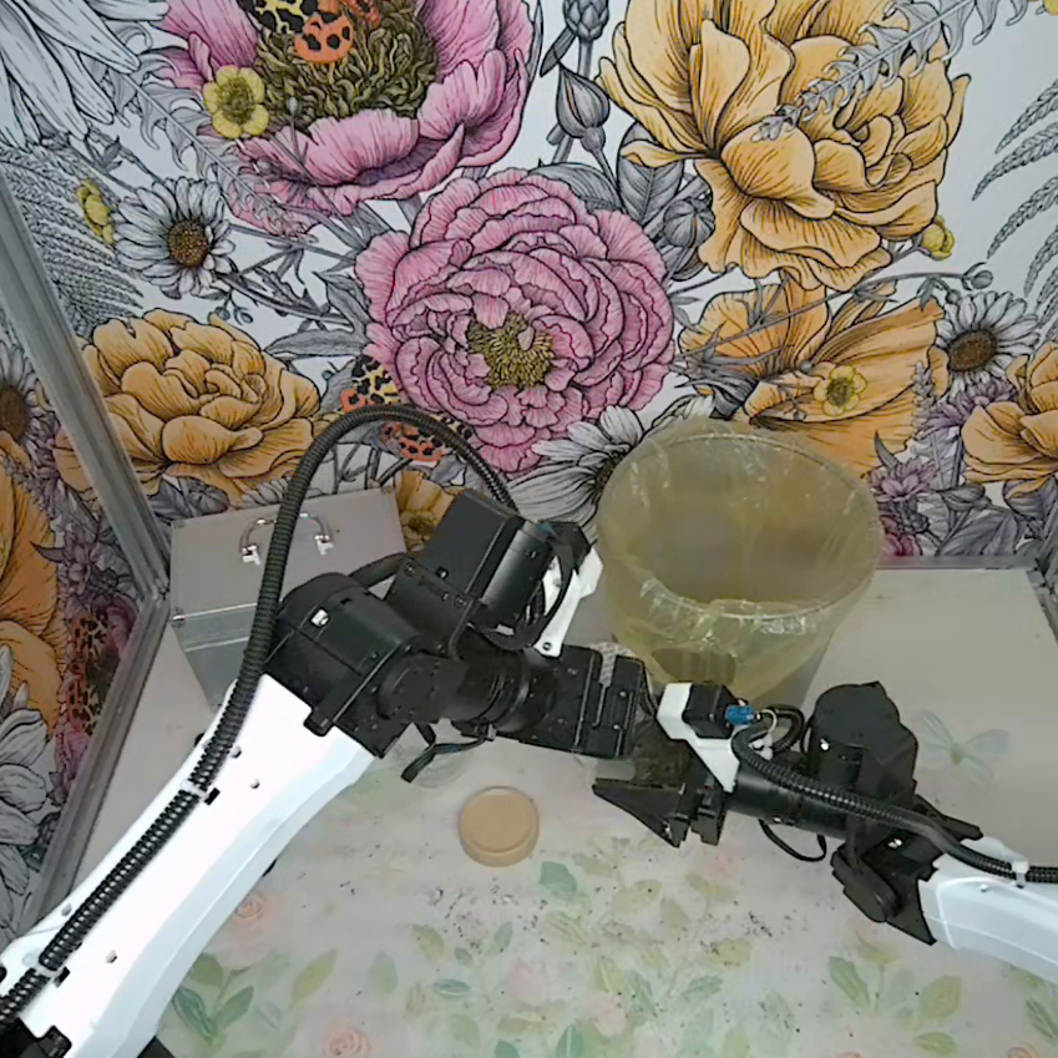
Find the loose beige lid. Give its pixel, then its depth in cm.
(497, 825), 99.6 cm
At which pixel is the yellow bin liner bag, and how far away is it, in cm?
(735, 548), 102.3 cm
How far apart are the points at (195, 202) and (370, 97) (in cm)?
20.6
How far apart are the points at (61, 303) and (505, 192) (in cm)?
48.2
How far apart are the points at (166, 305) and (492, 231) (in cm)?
35.5
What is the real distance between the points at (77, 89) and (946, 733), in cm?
106.7
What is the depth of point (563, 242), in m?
0.95
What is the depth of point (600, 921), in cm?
92.5
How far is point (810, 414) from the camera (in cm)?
110.4
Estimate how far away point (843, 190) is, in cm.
91.3
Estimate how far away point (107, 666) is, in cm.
117.9
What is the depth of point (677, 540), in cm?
100.6
